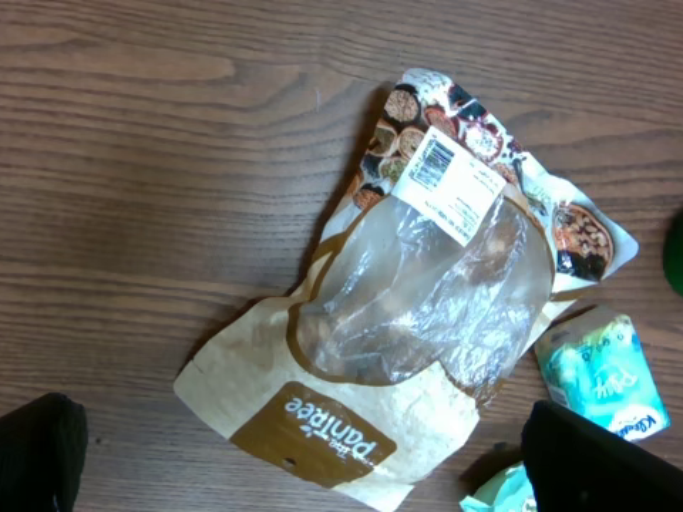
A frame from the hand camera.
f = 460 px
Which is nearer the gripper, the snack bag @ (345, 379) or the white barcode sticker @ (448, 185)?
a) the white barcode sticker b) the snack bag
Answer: b
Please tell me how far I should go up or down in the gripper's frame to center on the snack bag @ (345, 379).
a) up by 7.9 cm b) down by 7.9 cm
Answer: b
